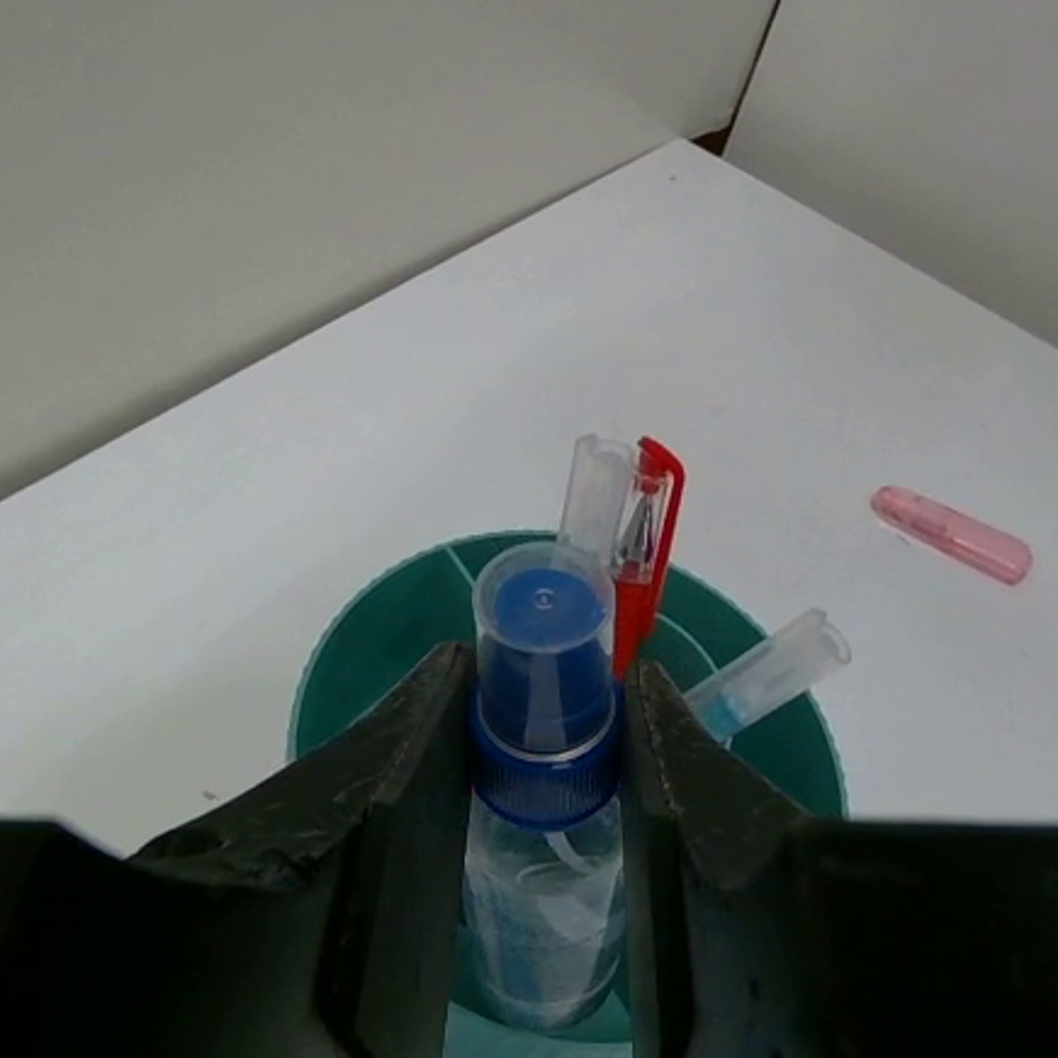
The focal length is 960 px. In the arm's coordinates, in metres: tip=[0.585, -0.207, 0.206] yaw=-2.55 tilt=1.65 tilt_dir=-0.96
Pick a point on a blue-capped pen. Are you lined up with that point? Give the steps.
Blue-capped pen: pixel (543, 640)
Spot straight below the gripper: (416, 1049)
Error right in the picture ≈ -0.007 m (measured parallel to the ground, though from here the point appears right of the landing spot)
Error up in the picture ≈ -0.017 m (measured parallel to the ground, though from here the point appears above the landing spot)
Picture right, in the arm's axes = (cos(yaw), sin(yaw)) = (cos(-2.55), sin(-2.55)) = (-0.830, -0.558)
Picture up, in the arm's axes = (-sin(yaw), cos(yaw)) = (0.558, -0.830)
Move = error right · picture right + error up · picture up = -0.007 · (-0.830, -0.558) + (-0.017) · (0.558, -0.830) = (-0.004, 0.018) m
New position = tip + move = (0.585, -0.207) + (-0.004, 0.018) = (0.581, -0.189) m
Length of the move = √((-0.004)² + 0.018²) = 0.018 m
Lined up (within 0.02 m)? 0.018 < 0.02, so yes
